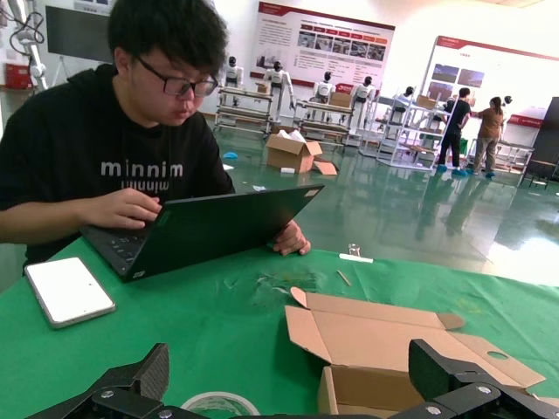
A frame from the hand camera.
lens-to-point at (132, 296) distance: 0.49 metres
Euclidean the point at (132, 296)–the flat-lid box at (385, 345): 0.36 metres
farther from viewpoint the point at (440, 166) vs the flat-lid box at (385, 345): the point at (440, 166)
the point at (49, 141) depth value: 0.61 metres
